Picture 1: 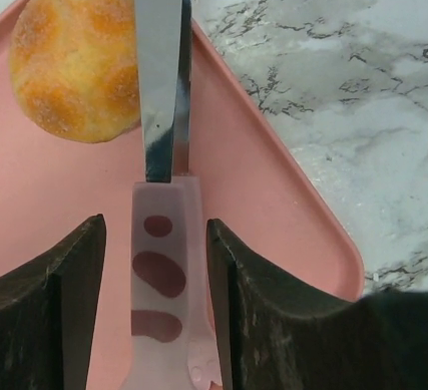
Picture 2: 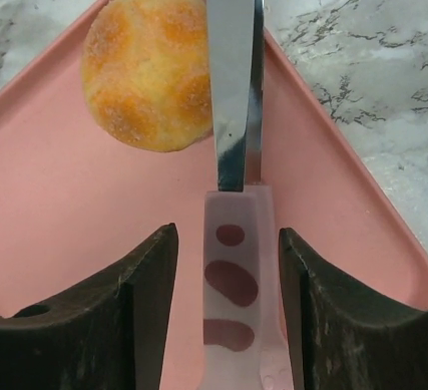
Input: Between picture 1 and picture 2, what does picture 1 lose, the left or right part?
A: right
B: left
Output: B
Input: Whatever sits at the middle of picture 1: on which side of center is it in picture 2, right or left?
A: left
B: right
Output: B
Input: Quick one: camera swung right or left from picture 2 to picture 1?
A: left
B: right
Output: B
